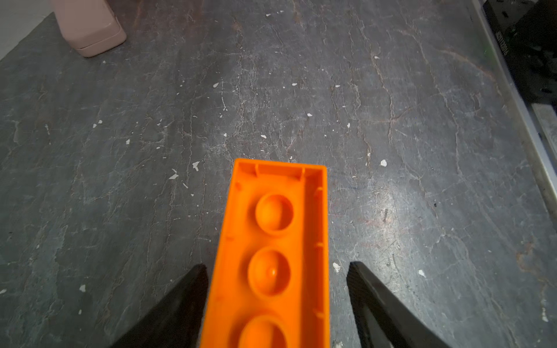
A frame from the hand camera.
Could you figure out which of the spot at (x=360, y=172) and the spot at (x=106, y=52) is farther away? the spot at (x=106, y=52)
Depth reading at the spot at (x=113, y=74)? 273 mm
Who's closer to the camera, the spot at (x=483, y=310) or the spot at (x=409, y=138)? the spot at (x=483, y=310)
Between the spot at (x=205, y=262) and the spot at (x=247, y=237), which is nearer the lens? the spot at (x=247, y=237)
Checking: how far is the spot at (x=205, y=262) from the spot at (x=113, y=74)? 279 mm
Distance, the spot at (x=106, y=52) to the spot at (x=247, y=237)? 385 mm
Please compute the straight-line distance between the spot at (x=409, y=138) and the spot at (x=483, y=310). 153 mm
